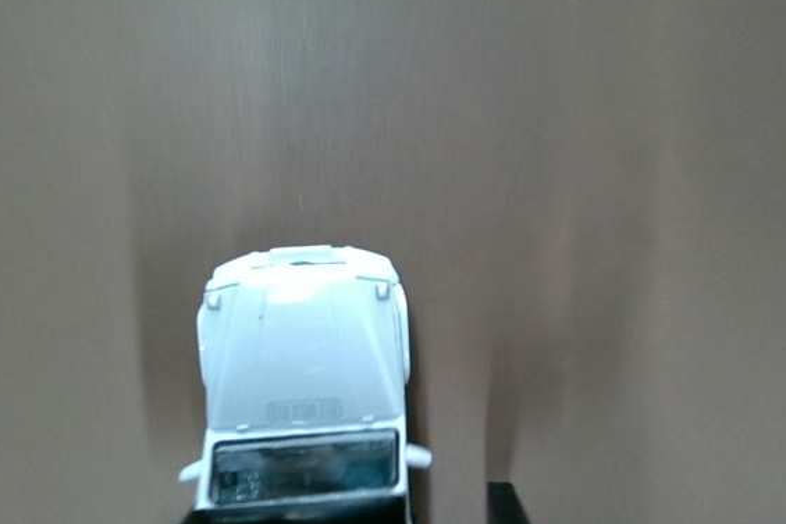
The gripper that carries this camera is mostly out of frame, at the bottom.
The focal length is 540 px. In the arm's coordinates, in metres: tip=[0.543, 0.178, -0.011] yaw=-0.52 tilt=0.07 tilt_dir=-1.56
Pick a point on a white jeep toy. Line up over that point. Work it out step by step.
White jeep toy: pixel (305, 363)
Going straight down, the gripper lands at: (362, 504)
Offset right in the image ≈ -0.011 m
Offset up in the image ≈ 0.052 m
Image right, in the arm's axes = (cos(yaw), sin(yaw)) = (cos(-0.52), sin(-0.52)) = (0.868, -0.497)
Image up, in the arm's axes = (-sin(yaw), cos(yaw)) = (0.497, 0.868)
Move = offset right * image right + offset up * image up = -0.011 * (0.868, -0.497) + 0.052 * (0.497, 0.868) = (0.016, 0.051) m
Goal = tip + move = (0.543, 0.178) + (0.016, 0.051) = (0.559, 0.229) m
Distance to move = sqrt(0.016^2 + 0.051^2) = 0.053 m
Lined up before the move (within 0.02 m)? 0.053 >= 0.02, so no
